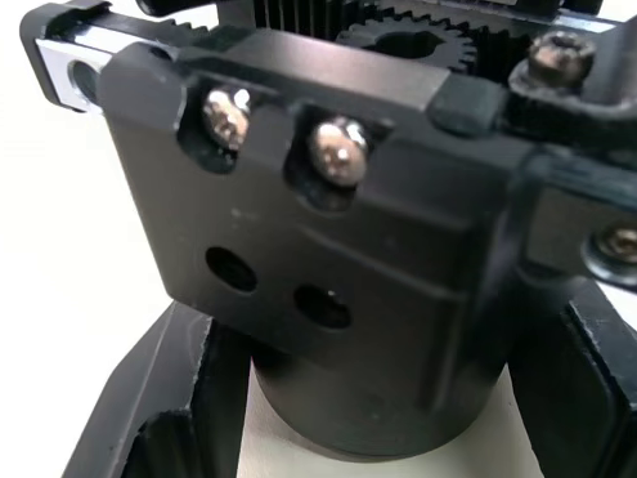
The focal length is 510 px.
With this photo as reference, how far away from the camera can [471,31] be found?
0.06 m

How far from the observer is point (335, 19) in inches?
2.60

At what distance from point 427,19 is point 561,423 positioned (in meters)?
0.06

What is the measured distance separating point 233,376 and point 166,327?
13 mm

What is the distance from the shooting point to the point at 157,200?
5.6cm

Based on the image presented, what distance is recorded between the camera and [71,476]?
0.182ft

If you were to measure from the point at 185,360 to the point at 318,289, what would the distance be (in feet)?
0.07

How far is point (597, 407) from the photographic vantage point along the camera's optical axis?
6.0 cm

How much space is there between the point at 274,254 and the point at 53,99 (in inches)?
1.61

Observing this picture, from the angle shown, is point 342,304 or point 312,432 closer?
point 342,304

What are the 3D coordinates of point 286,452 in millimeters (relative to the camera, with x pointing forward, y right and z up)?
(88, -6, -37)

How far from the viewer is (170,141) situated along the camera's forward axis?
51 millimetres

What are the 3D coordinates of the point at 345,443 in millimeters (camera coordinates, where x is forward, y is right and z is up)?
(80, 4, -32)

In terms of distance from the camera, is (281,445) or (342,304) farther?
(281,445)

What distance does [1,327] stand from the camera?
10.3 centimetres

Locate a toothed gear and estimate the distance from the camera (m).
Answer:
(411, 31), 0.061 m

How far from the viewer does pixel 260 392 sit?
0.306 ft
